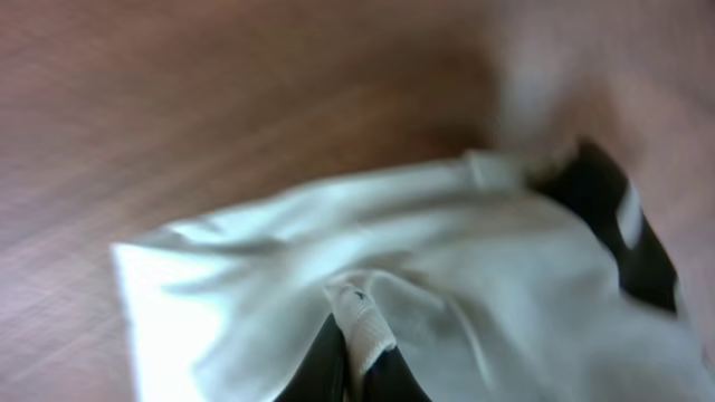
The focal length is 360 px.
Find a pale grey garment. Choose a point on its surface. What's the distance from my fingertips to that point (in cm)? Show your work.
Where the fingertips would meet: at (354, 330), depth ~ 9.5 cm
Pale grey garment: at (483, 269), depth ~ 16.9 cm
Ahead = object depth - fingertip depth = 16.9 - 9.5 = 7.4 cm
Right of the fingertips ~ 5.9 cm
Down from the fingertips ~ -0.2 cm
Total distance = sqrt(ahead**2 + right**2 + down**2) = sqrt(7.4**2 + 5.9**2 + (-0.2)**2) = 9.5 cm
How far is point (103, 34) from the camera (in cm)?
15.0
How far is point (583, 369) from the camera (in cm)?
18.9
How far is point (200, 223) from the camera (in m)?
0.156
